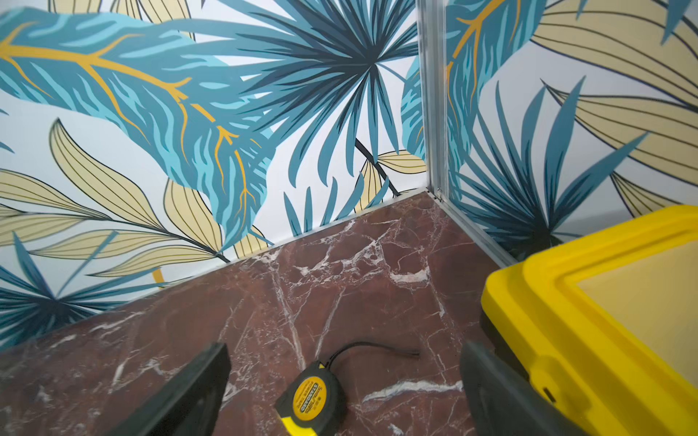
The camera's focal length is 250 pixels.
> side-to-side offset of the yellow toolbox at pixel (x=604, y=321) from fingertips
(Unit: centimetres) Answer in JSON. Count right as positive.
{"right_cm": 15}
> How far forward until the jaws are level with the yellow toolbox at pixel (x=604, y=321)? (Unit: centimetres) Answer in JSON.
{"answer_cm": 4}
